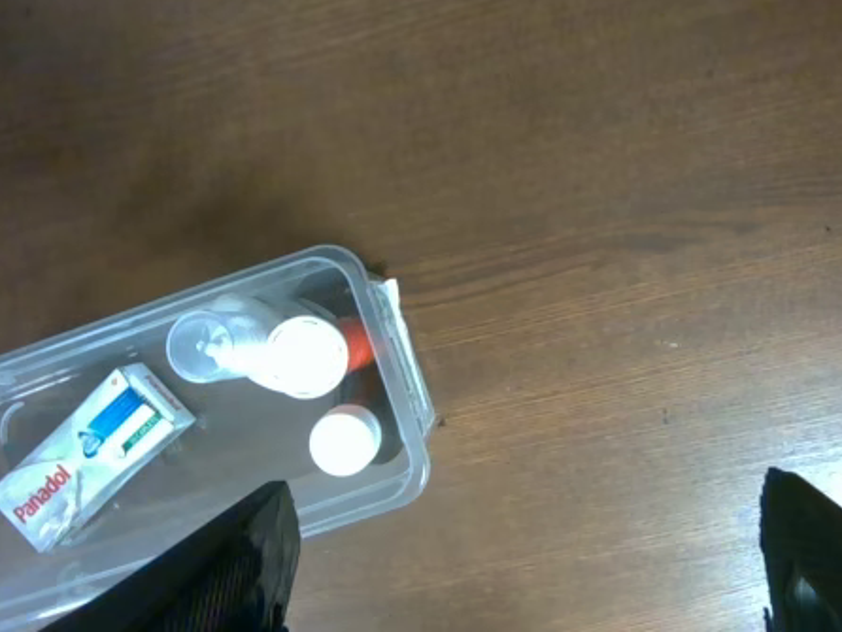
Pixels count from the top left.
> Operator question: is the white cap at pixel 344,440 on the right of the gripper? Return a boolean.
False
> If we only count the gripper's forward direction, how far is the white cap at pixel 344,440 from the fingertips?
15.4 cm
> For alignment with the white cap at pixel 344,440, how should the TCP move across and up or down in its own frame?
Left 7.4 cm, down 10.8 cm
